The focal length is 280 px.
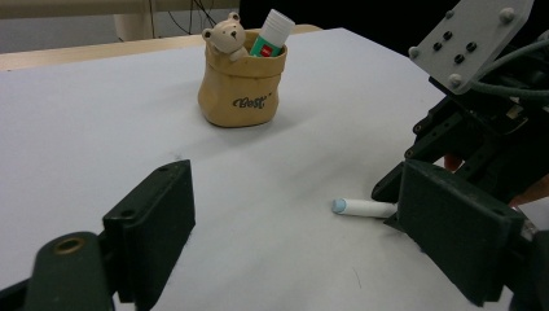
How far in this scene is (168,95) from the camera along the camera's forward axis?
1.040 feet

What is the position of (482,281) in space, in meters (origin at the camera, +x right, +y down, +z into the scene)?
(0.051, 0.031, 0.068)

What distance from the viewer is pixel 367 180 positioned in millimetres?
261

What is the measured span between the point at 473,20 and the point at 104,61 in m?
0.38

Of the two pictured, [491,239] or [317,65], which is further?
[317,65]

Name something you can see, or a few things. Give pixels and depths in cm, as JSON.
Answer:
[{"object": "bear pouch", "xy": [240, 91], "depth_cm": 25.8}, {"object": "tube", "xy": [272, 33], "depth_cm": 25.6}]

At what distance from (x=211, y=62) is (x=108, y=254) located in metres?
0.21

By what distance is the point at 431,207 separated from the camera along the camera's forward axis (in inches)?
3.28

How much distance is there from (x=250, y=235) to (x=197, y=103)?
178 mm

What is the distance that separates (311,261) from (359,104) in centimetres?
25.0

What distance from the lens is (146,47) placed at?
45.2cm

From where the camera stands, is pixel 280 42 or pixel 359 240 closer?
pixel 359 240

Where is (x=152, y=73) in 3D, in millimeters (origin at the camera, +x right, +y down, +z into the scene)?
(-151, -102, 349)

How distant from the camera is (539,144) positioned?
14.7cm

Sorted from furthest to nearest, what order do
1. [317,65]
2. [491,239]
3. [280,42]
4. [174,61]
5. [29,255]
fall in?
[317,65] → [174,61] → [280,42] → [29,255] → [491,239]

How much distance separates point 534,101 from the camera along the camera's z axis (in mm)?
146

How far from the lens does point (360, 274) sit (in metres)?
0.19

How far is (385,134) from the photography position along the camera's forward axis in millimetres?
330
